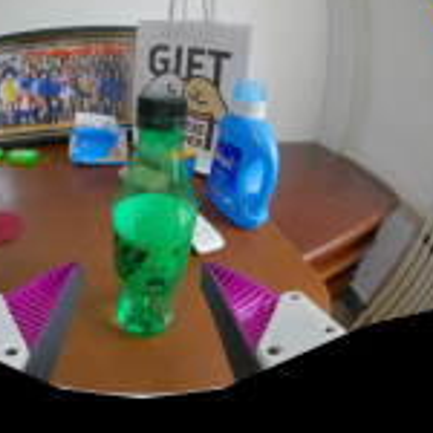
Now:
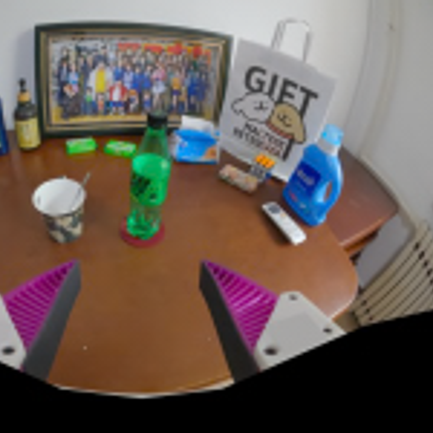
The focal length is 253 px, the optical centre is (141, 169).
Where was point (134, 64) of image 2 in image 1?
[39, 71]
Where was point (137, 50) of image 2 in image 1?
[43, 57]
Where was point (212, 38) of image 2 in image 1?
[120, 33]
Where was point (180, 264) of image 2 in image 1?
[18, 266]
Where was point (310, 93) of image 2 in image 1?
[220, 55]
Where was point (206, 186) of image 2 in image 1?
[98, 187]
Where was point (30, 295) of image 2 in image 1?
on the gripper
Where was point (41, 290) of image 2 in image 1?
on the gripper
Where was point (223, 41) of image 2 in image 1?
[135, 34]
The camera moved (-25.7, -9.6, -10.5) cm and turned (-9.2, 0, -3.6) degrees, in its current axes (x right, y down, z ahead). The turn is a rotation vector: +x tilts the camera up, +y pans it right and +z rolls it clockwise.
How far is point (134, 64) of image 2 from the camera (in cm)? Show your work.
In image 1: (39, 71)
Lens distortion: too large to triangulate
Depth by eye ≈ 72.0 cm
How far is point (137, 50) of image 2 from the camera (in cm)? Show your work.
In image 1: (43, 57)
Lens distortion: too large to triangulate
Depth by eye ≈ 70.5 cm
